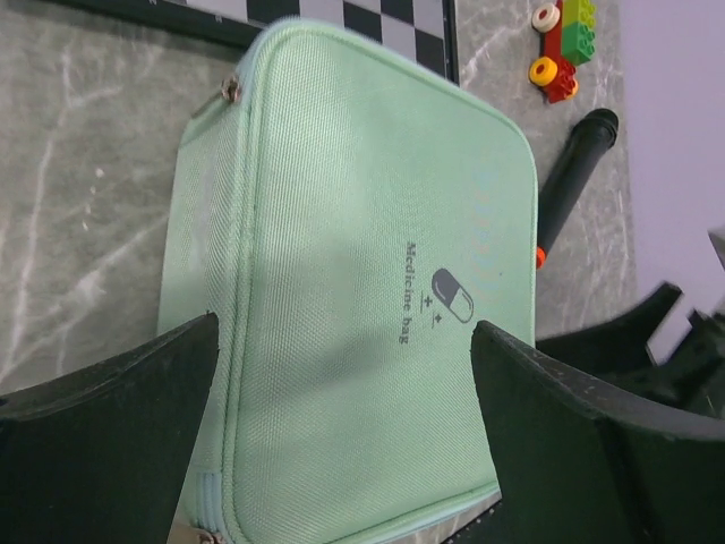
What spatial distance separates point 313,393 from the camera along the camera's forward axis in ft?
0.65

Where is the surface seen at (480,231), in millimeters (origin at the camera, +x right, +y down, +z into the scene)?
(73, -26, 269)

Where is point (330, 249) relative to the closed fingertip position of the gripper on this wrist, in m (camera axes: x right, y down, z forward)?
(-0.008, -0.029, 0.053)

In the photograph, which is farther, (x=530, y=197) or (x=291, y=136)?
(x=530, y=197)

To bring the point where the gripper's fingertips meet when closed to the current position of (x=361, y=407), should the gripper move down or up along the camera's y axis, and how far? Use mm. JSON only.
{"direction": "down", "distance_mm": 47}

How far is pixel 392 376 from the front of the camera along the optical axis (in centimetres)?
22.7

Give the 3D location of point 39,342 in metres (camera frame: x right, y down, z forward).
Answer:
(-0.157, 0.033, 0.214)

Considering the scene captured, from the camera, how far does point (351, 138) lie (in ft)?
0.69

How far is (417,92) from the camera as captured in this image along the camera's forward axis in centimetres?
23.9

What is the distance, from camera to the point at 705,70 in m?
0.61

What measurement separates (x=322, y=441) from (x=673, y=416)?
0.16 m

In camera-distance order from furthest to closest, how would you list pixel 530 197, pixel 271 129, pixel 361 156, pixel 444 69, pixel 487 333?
1. pixel 444 69
2. pixel 530 197
3. pixel 361 156
4. pixel 271 129
5. pixel 487 333

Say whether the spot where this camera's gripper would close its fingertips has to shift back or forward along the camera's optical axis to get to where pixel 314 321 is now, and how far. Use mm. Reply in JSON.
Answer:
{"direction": "forward", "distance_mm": 48}

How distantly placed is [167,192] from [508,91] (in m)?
0.37

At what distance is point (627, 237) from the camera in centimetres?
65.5

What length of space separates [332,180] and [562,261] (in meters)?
0.42

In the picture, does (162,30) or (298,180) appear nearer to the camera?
(298,180)

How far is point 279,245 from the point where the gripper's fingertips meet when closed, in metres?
0.06

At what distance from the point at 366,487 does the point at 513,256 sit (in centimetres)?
16.9

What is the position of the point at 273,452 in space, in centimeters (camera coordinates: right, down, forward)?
(-3.7, 7.5, 18.7)

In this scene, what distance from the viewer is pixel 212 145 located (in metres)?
0.20

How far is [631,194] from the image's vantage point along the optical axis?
0.69 m

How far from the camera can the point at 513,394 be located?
0.351 ft

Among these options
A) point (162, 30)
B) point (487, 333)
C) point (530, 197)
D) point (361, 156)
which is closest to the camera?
point (487, 333)

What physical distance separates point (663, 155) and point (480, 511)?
22.63 inches

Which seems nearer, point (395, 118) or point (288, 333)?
point (288, 333)

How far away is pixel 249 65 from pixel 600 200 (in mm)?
560
